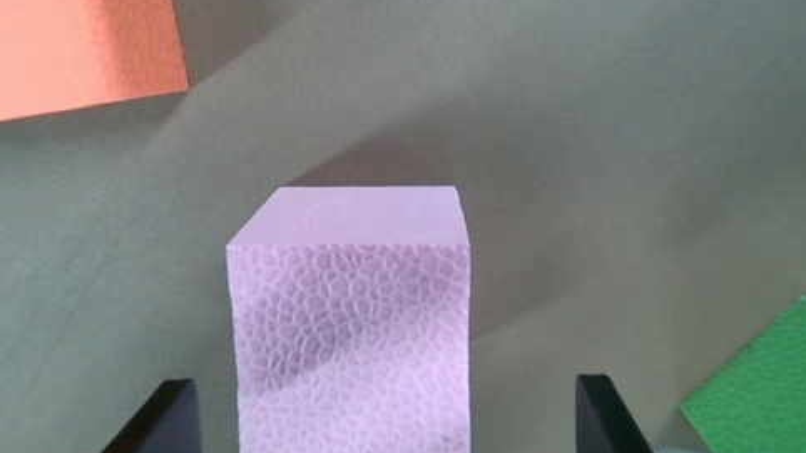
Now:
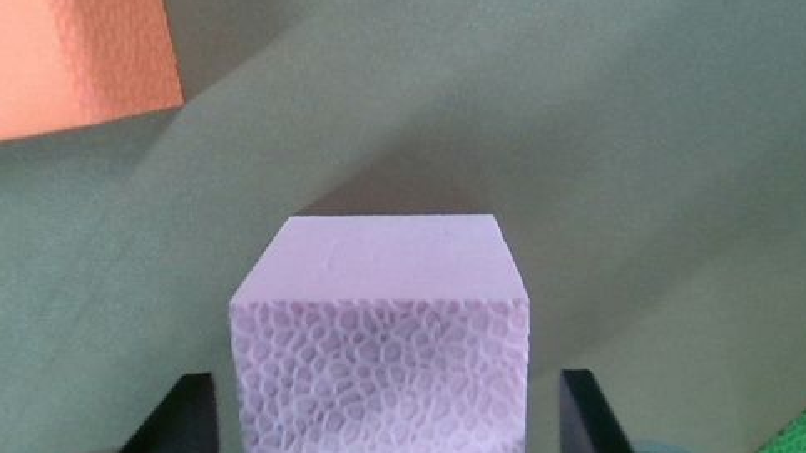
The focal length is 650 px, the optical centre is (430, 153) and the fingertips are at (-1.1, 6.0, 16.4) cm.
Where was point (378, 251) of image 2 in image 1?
[352, 212]
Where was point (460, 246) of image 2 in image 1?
[421, 208]
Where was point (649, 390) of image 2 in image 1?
[592, 341]
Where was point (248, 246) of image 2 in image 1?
[243, 212]
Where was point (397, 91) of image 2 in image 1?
[372, 79]
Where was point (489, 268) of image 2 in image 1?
[442, 223]
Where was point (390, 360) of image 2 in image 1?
[357, 294]
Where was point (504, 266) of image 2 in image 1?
[455, 222]
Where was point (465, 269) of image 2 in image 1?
[422, 224]
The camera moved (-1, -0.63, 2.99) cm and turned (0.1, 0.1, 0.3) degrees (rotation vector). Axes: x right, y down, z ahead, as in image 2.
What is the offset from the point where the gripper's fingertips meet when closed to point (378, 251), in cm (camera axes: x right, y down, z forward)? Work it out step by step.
Match in image 1: (352, 212)
Lens distortion: small
Corrected for the turn = (352, 212) rotated by (-0.1, -0.1, -0.3) degrees = (351, 214)
Shift in y = 214 - 251 = -37 px
Pixels from centre = 214 - 153 = 61 px
Depth = (focal length × move down - pixels from centre × move ahead) / shift = (650 × (-0.63) - 61 × 2.99) / (-37) = (-409.5 - 182.39) / (-37) = -591.89 / (-37) = 16.0 cm
Right of the camera = (x - centre x) × depth / focal length = (378 - 430) × 16.0 / 650 = -1.3 cm
Down from the camera = (y - centre y) × depth / focal length = (251 - 153) × 16.0 / 650 = 2.4 cm
Offset = (right, down, depth) - fingertips = (-1.3, 2.4, 16.0) - (-1.1, 6.0, 16.4) = (-0.2, -3.6, -0.4) cm
Would closing now pinch that exact spot? no
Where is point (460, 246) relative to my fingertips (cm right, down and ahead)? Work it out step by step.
Match in image 1: (421, 208)
Lens distortion: small
Corrected for the turn = (421, 208) rotated by (-0.1, -0.1, -0.3) degrees = (420, 209)
Shift in x = 420 - 460 = -40 px
Pixels from centre = 420 - 430 = -10 px
Depth = (focal length × move right - pixels from centre × move ahead) / shift = (650 × (-1) - (-10) × 2.99) / (-40) = (-650 - (-29.9)) / (-40) = -620.1 / (-40) = 15.5 cm
Right of the camera = (x - centre x) × depth / focal length = (460 - 430) × 15.5 / 650 = 0.7 cm
Down from the camera = (y - centre y) × depth / focal length = (246 - 153) × 15.5 / 650 = 2.2 cm
Offset = (right, down, depth) - fingertips = (0.7, 2.2, 15.5) - (-1.1, 6.0, 16.4) = (1.8, -3.8, -0.9) cm
Would closing now pinch that exact spot? no
